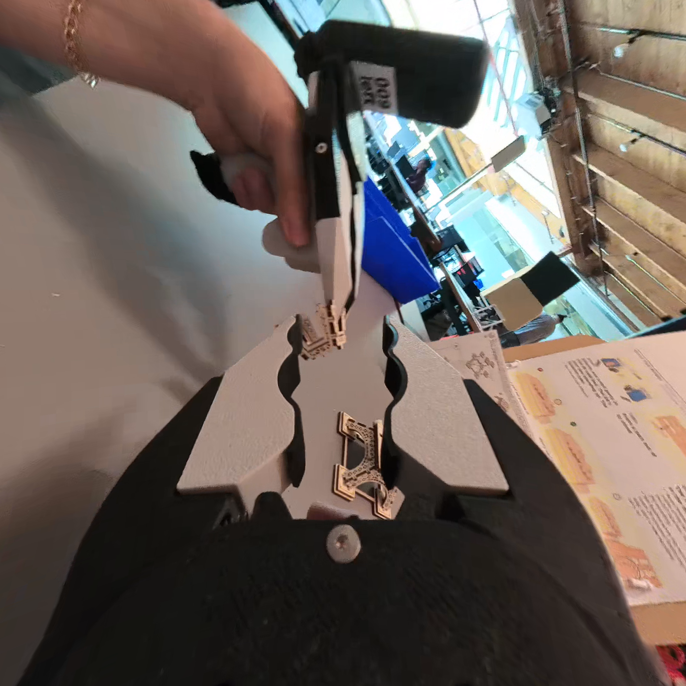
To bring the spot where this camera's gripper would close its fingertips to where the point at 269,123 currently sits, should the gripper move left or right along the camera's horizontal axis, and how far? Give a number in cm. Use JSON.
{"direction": "left", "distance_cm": 4.3}

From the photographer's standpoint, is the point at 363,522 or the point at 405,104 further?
the point at 405,104

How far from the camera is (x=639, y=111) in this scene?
3.380 m

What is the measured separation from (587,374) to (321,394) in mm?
399

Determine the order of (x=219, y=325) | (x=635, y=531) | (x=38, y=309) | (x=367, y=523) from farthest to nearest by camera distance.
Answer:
(x=635, y=531), (x=219, y=325), (x=38, y=309), (x=367, y=523)

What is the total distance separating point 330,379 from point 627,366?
435 mm

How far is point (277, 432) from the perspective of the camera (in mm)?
74

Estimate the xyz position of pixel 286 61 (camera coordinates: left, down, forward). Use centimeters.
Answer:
(21.3, -105.3, 107.7)

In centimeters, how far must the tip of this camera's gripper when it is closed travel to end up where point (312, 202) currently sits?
7.9

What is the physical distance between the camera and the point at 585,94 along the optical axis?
3.938m

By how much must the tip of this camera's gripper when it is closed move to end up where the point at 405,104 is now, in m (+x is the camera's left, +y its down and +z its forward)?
(-0.043, -0.148, 0.043)

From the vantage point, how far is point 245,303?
0.915 ft

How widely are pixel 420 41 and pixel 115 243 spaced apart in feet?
0.761

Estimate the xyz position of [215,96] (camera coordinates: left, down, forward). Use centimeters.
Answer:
(7.7, -15.0, 17.5)

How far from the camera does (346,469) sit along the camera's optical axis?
27.0 cm

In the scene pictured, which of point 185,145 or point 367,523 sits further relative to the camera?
point 185,145

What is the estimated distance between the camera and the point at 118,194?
0.224m

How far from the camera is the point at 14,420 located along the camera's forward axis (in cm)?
12.5

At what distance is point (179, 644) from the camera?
1.55 inches

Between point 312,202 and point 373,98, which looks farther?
point 373,98

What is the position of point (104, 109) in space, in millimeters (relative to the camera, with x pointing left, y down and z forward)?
(212, -208, 255)

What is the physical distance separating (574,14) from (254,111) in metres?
6.204

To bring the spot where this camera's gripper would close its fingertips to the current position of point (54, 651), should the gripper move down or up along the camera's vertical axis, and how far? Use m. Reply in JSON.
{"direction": "down", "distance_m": 0.059}

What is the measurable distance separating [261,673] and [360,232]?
0.741 feet

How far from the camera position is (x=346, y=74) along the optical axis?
168mm

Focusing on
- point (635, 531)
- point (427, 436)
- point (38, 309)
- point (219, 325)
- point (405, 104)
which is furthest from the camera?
point (635, 531)

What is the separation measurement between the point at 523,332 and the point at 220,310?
2.561m
